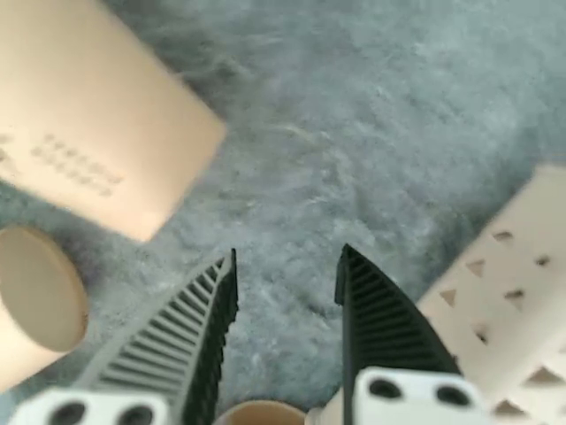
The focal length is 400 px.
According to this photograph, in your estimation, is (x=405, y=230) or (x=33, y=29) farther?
(x=405, y=230)

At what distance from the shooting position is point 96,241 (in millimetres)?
176

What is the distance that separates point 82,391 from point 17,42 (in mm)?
84

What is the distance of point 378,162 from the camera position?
170 millimetres

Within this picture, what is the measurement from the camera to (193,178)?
0.399 feet

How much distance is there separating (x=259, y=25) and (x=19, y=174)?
0.10 metres

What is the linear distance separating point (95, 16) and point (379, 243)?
0.444 feet

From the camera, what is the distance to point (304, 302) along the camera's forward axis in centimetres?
18.5

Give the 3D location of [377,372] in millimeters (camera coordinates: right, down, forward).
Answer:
(19, 31, 79)

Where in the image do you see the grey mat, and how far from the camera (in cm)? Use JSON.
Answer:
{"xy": [354, 133], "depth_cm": 16.7}

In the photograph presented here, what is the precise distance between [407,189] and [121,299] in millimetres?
137

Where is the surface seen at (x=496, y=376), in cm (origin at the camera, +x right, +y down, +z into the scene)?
(6.6, 5.0, 12.3)

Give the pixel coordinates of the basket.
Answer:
(513, 266)

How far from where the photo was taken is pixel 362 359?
8.8 centimetres

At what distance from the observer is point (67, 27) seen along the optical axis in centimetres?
10.4

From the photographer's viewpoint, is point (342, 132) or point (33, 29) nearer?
point (33, 29)

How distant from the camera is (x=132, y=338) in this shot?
3.58 inches

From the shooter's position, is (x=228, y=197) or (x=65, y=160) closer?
(x=65, y=160)

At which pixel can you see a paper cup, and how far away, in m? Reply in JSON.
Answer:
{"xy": [88, 115], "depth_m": 0.107}

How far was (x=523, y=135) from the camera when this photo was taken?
0.17 m
